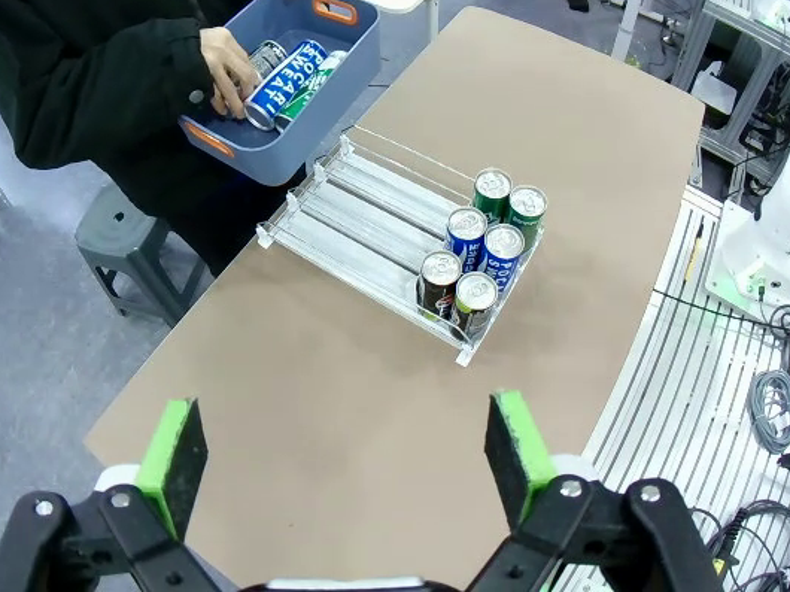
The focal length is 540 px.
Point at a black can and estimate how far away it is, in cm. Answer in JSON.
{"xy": [438, 278], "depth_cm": 65.6}
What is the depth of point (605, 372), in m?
0.69
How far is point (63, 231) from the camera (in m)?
2.04
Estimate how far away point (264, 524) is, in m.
0.63
